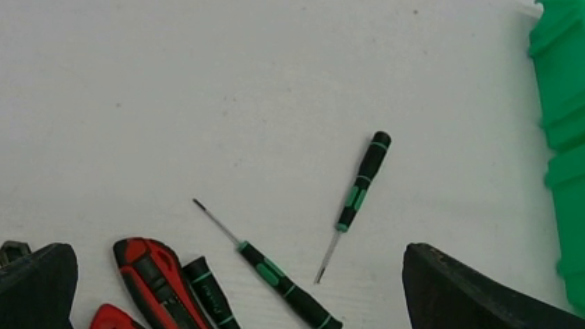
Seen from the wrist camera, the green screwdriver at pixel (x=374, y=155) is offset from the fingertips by 10.4 cm to the right.
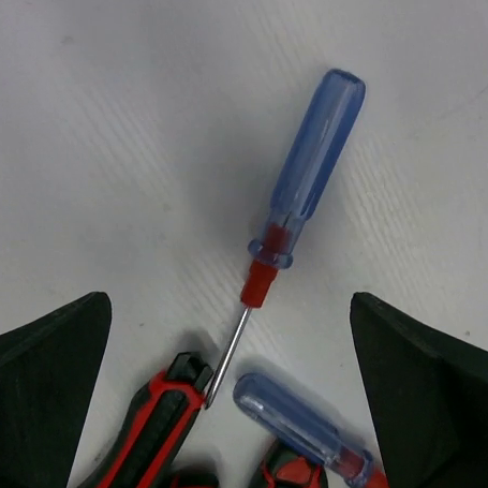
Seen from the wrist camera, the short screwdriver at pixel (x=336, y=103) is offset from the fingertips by 4.1 cm to the right.
